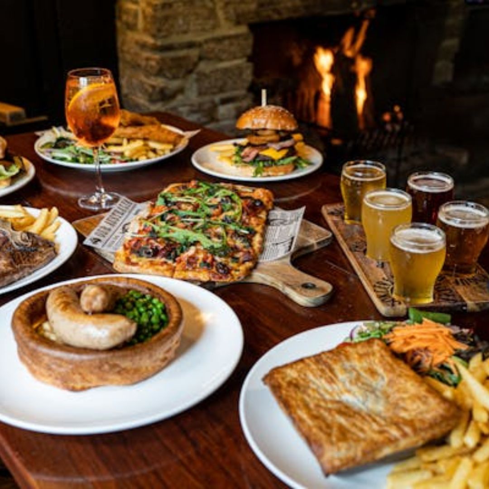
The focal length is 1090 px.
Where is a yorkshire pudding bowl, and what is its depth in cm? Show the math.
Pixel: (89, 360)
Endpoints: (17, 349), (179, 339)
Size in pixels = √((179 − 17)² + (349 − 339)²) = 162 px
Real size ≈ 17.2 cm
Depth = focal length × real size / size in pixels = 1090 × 17.2 / 162 = 115.7 cm
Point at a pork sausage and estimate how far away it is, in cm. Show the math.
Pixel: (85, 323)
Endpoints: (46, 306), (127, 339)
Size in pixels = √((127 − 46)² + (339 − 306)²) = 87 px
Real size ≈ 9.3 cm
Depth = focal length × real size / size in pixels = 1090 × 9.3 / 87 = 116.5 cm
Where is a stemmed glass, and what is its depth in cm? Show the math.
Pixel: (93, 122)
Endpoints: (89, 68), (99, 209)
Size in pixels = √((99 − 89)² + (209 − 68)²) = 141 px
Real size ≈ 21.7 cm
Depth = focal length × real size / size in pixels = 1090 × 21.7 / 141 = 167.8 cm
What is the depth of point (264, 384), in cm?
114.7
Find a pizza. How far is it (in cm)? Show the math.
Pixel: (197, 232)
Endpoints: (115, 253), (272, 206)
Size in pixels = √((272 − 115)² + (253 − 206)²) = 164 px
Real size ≈ 22.2 cm
Depth = focal length × real size / size in pixels = 1090 × 22.2 / 164 = 147.5 cm
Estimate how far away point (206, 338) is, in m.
1.247
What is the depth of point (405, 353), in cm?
117.4
